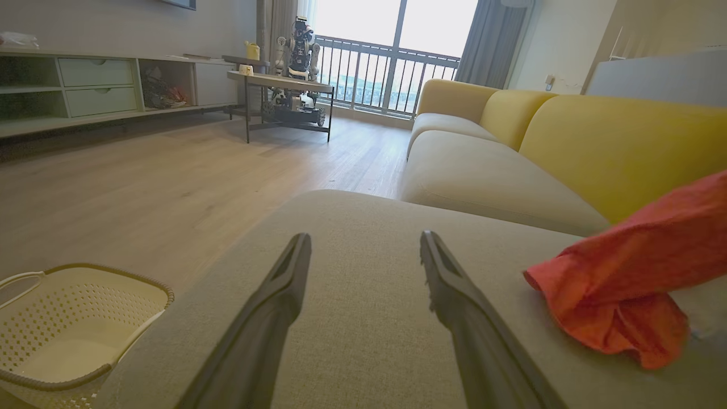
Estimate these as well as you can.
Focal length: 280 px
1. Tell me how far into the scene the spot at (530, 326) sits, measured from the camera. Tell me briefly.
I'd say 276 mm.
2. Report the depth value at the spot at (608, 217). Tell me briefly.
Roughly 758 mm.
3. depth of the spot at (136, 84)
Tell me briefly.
It's 1564 mm away.
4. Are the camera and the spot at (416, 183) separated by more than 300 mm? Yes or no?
Yes.
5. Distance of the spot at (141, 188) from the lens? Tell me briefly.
Roughly 1170 mm from the viewpoint.
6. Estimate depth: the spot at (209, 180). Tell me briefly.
Somewhere near 1339 mm.
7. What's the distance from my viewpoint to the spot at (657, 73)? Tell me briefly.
It's roughly 1041 mm from the lens.
